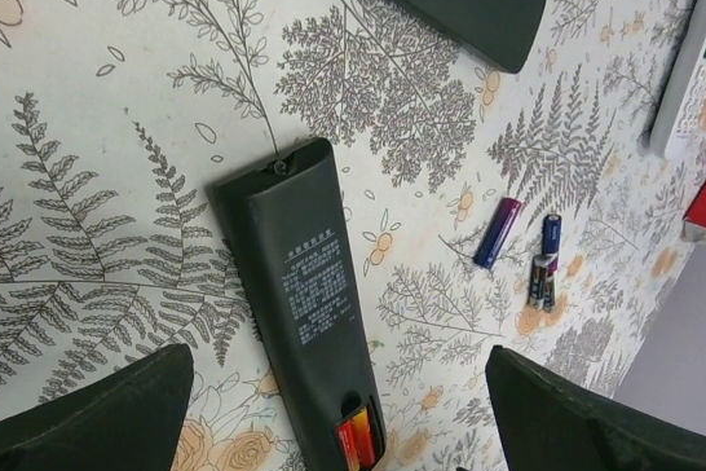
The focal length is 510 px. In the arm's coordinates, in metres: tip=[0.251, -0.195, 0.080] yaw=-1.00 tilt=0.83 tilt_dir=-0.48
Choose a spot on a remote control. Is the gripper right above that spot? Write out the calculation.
Remote control: pixel (704, 52)
Going straight down, the gripper lands at: (225, 285)
Offset right in the image ≈ 0.373 m
Offset up in the image ≈ 0.070 m
Image right, in the arm's axes = (cos(yaw), sin(yaw)) = (cos(-1.00), sin(-1.00)) = (0.540, -0.841)
Image up, in the arm's axes = (-sin(yaw), cos(yaw)) = (0.841, 0.540)
Move = offset right · image right + offset up · image up = 0.373 · (0.540, -0.841) + 0.070 · (0.841, 0.540) = (0.260, -0.276) m
Target = tip + move = (0.251, -0.195) + (0.260, -0.276) = (0.511, -0.471) m
Distance to move = √(0.260² + (-0.276)²) = 0.379 m
Lined up (within 0.02 m)? 0.379 ≥ 0.02, so no
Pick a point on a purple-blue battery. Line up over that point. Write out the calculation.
Purple-blue battery: pixel (507, 211)
Going straight down, the gripper lands at: (225, 285)
Offset right in the image ≈ 0.176 m
Offset up in the image ≈ -0.009 m, ignoring height (the point only appears above the landing spot because of the viewpoint)
Image right, in the arm's axes = (cos(yaw), sin(yaw)) = (cos(-1.00), sin(-1.00)) = (0.540, -0.841)
Image up, in the arm's axes = (-sin(yaw), cos(yaw)) = (0.841, 0.540)
Move = offset right · image right + offset up · image up = 0.176 · (0.540, -0.841) + (-0.009) · (0.841, 0.540) = (0.087, -0.153) m
Target = tip + move = (0.251, -0.195) + (0.087, -0.153) = (0.338, -0.348) m
Distance to move = √(0.087² + (-0.153)²) = 0.176 m
Already lined up (within 0.02 m)? 0.176 ≥ 0.02, so no
